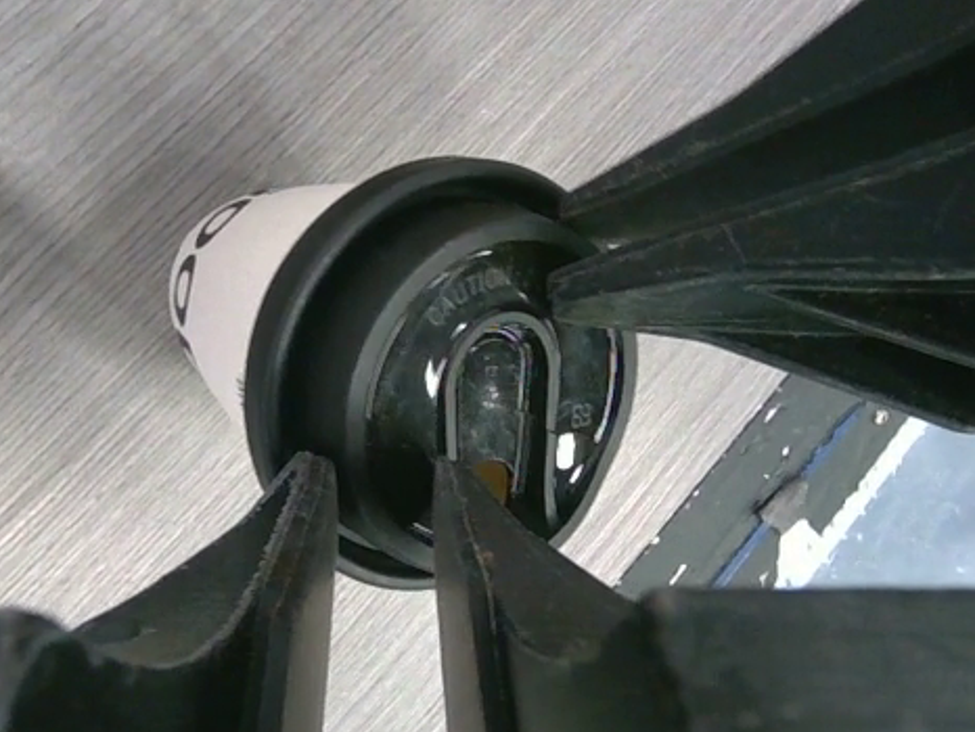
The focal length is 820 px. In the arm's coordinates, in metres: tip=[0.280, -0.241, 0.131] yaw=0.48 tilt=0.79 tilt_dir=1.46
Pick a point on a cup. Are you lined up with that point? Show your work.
Cup: pixel (367, 323)
Going straight down, the gripper lands at: (380, 468)
Error right in the picture ≈ -0.004 m
Error up in the picture ≈ 0.028 m
Picture right, in the arm's axes = (cos(yaw), sin(yaw)) = (cos(0.48), sin(0.48)) = (0.887, 0.462)
Picture up, in the arm's axes = (-sin(yaw), cos(yaw)) = (-0.462, 0.887)
Move = error right × picture right + error up × picture up = -0.004 × (0.887, 0.462) + 0.028 × (-0.462, 0.887) = (-0.016, 0.023) m
Goal = tip + move = (0.280, -0.241) + (-0.016, 0.023) = (0.264, -0.218) m
Length of the move = √((-0.016)² + 0.023²) = 0.028 m
Lined up (within 0.02 m)? 0.028 ≥ 0.02, so no
